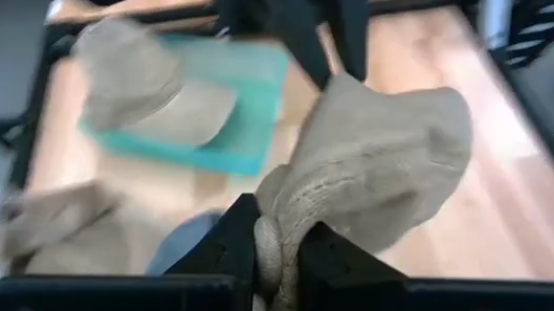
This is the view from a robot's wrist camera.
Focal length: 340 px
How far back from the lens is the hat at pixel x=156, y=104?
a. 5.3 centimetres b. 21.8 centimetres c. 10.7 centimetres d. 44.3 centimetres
d
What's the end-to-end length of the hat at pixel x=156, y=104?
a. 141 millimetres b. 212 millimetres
b
